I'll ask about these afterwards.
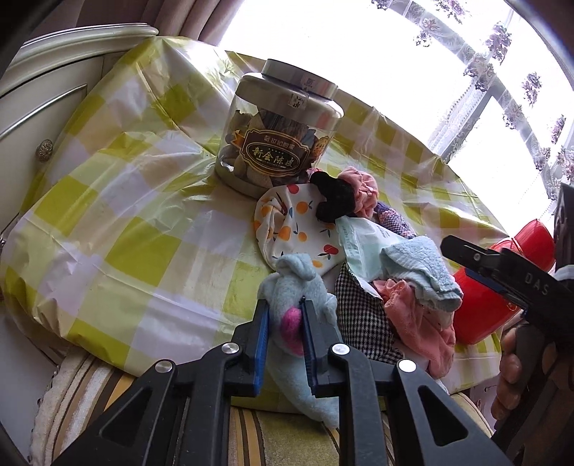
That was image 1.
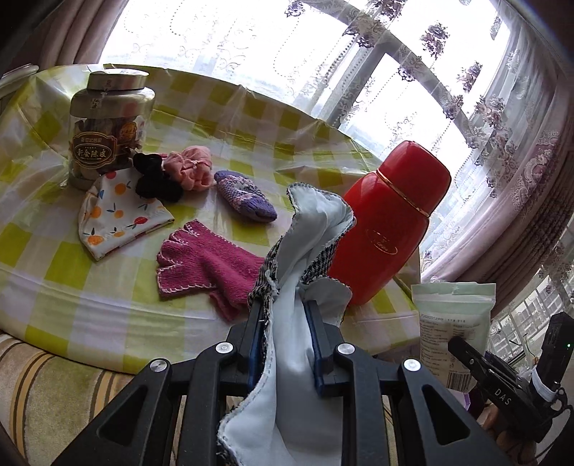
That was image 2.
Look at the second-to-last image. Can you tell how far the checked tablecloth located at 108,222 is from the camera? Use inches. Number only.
6.3
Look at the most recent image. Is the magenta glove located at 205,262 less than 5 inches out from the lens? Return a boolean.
False
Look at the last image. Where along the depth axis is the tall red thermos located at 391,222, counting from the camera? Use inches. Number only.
8.9
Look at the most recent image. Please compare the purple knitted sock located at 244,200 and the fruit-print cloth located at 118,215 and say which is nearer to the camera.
fruit-print cloth
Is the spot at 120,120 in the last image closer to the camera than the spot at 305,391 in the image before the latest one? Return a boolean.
False
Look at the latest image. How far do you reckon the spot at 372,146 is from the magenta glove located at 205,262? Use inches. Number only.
30.0
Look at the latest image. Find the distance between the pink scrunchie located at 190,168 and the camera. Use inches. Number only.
11.3
